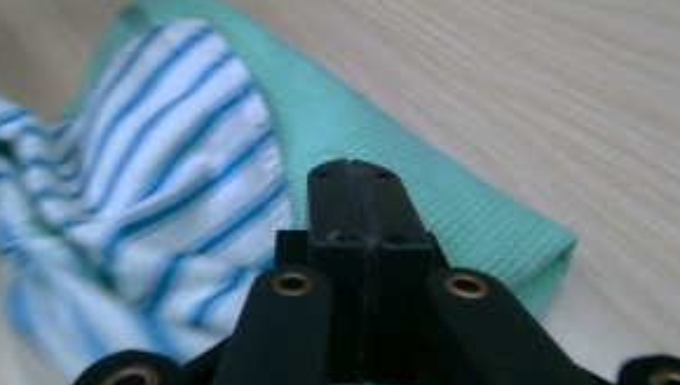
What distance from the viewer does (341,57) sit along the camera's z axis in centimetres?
20.6

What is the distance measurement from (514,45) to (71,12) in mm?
203

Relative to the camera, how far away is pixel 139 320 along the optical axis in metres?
0.116

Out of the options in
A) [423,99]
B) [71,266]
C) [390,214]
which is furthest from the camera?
[423,99]

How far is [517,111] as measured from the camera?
18.8cm

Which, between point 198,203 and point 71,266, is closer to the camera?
point 71,266

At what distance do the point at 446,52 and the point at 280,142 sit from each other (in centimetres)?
8.4

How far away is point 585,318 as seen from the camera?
0.485 feet

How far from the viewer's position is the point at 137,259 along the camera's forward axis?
0.122 metres

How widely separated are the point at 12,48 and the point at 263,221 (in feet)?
0.554

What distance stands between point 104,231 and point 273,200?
0.154ft

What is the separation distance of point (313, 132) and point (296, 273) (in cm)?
10.1

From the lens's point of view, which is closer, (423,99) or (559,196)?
(559,196)

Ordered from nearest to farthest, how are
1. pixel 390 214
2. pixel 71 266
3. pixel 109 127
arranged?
pixel 390 214
pixel 71 266
pixel 109 127

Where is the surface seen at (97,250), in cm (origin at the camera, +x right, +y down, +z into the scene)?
(-6.0, 1.4, 12.2)

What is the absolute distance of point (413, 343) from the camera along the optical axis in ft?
0.253

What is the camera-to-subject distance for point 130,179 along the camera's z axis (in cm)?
15.4

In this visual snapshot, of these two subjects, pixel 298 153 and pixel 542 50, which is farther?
pixel 542 50

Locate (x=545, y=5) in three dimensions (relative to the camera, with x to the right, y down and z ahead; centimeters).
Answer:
(8.6, -7.9, 21.9)

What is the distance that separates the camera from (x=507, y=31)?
21.1cm

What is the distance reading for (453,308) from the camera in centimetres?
6.7

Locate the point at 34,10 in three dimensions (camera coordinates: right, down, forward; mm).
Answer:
(-152, -90, 235)

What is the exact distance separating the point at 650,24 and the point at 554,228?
0.132m
